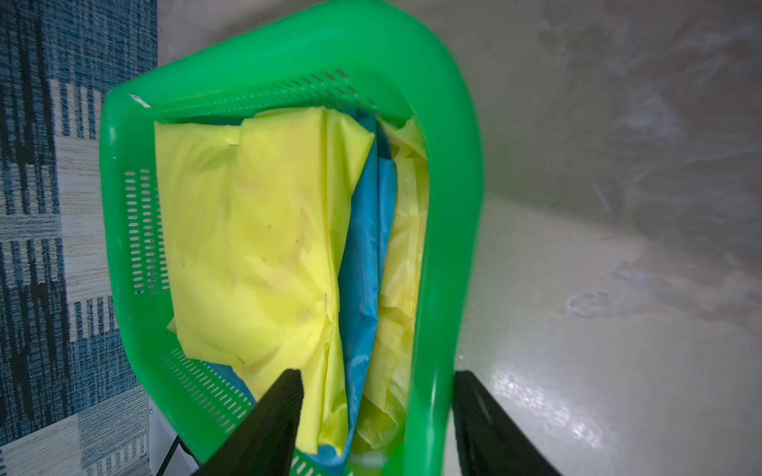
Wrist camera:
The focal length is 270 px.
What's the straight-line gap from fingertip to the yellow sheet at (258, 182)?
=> 13.4 cm.
